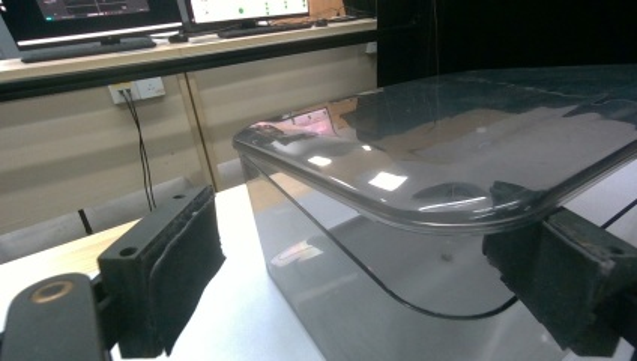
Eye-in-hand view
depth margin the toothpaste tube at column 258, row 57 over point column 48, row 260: No toothpaste tube visible
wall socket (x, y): column 140, row 91
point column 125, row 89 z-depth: 110.7 centimetres
